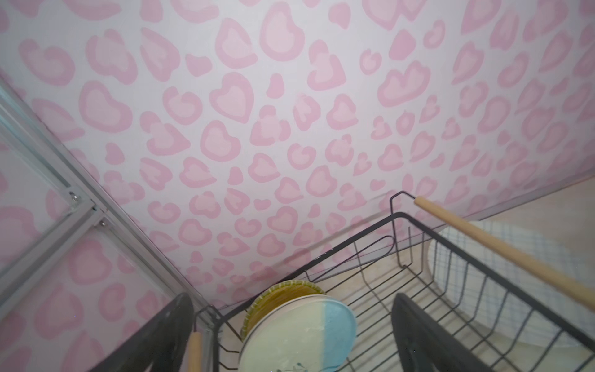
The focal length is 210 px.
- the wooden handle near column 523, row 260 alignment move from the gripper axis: 299 mm right; 108 mm down.
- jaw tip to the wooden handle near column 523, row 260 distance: 344 mm.
